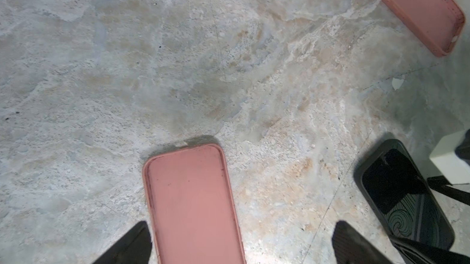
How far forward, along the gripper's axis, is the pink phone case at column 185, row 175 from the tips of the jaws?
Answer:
3.4 inches
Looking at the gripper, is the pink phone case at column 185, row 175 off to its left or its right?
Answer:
left
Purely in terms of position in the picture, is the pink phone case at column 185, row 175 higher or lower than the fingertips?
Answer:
higher
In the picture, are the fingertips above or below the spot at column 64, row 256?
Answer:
above
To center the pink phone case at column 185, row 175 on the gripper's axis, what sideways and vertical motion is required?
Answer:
left: 1.9 inches, then down: 1.8 inches
